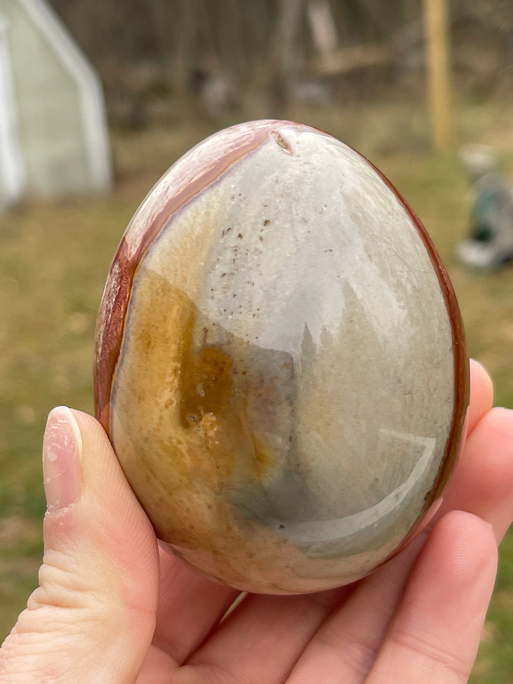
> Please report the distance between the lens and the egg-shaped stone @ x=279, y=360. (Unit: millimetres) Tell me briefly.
The scene depth at the egg-shaped stone @ x=279, y=360 is 166mm.
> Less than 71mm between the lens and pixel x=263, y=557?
no
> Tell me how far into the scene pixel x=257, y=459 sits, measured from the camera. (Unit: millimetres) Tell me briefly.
Pixel x=257, y=459 lies at roughly 168mm from the camera.
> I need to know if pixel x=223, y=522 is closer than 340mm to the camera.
yes
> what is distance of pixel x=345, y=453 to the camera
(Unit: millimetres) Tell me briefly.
Pixel x=345, y=453 sits 168mm from the camera.
